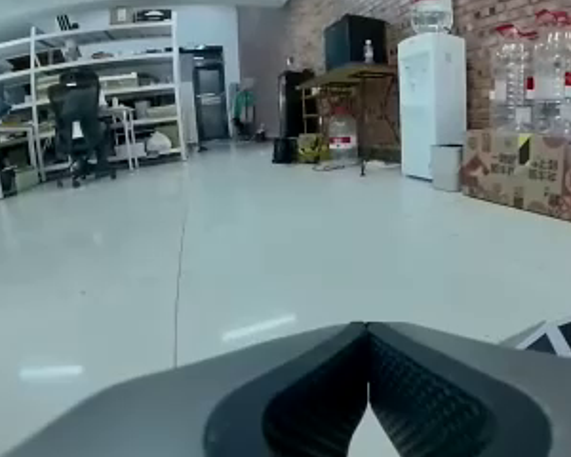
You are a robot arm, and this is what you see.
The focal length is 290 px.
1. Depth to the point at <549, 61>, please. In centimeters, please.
Depth: 71.0cm.
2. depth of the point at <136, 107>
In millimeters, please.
Approximately 3736mm.
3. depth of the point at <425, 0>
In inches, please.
Maybe 46.7in.
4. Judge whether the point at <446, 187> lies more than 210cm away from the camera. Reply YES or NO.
NO
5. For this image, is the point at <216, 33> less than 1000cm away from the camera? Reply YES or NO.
YES
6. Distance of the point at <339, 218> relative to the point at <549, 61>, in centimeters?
Roughly 110.4cm.
